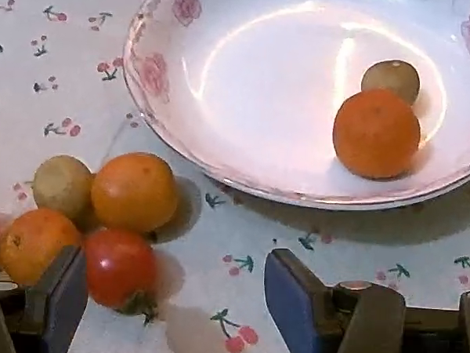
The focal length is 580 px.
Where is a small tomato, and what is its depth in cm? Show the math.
Position in the image: (121, 267)
Opposite edges: (116, 229), (126, 307)
Size in pixels = √((126 − 116)² + (307 − 229)²) = 79 px
True size ≈ 2.8 cm
Distance = focal length × true size ÷ size in pixels = 580 × 2.8 ÷ 79 = 20.6 cm
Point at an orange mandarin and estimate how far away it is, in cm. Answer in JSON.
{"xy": [377, 133], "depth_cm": 21.1}
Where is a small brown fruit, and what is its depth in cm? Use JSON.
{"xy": [390, 81], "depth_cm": 23.7}
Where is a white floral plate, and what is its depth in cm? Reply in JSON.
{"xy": [254, 69], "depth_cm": 27.6}
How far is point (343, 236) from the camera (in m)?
0.21
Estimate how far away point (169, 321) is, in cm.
19.8
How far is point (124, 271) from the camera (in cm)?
19.3
